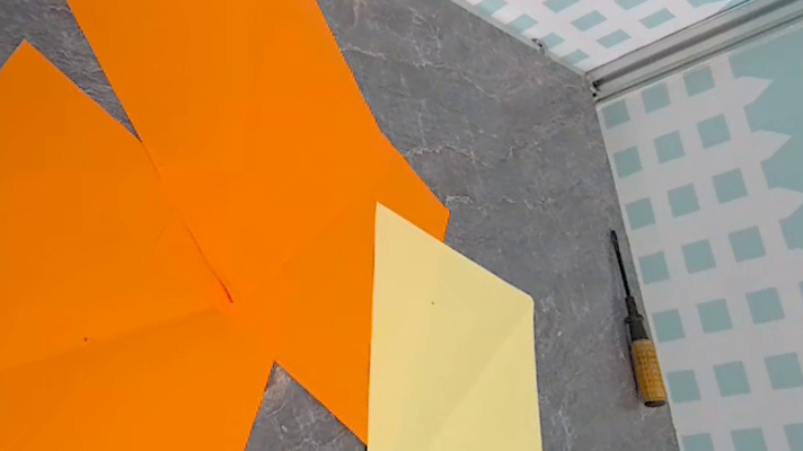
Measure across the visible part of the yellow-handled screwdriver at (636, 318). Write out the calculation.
Real size ≈ 13.7 cm
Endpoints: (625, 261), (654, 406)
Size in the image = sqrt((654 - 625)^2 + (406 - 261)^2) = 148 px
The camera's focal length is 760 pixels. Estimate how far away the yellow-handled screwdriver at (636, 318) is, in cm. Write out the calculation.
Depth = focal length * real size / size in the image = 760 * 13.7 / 148 = 70.4 cm
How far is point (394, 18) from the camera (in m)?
0.60
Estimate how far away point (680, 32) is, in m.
0.86
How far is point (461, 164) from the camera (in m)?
0.60
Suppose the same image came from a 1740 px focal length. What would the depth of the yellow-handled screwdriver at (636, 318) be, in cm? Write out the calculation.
Depth = focal length * real size / size in the image = 1740 * 13.7 / 148 = 161.1 cm
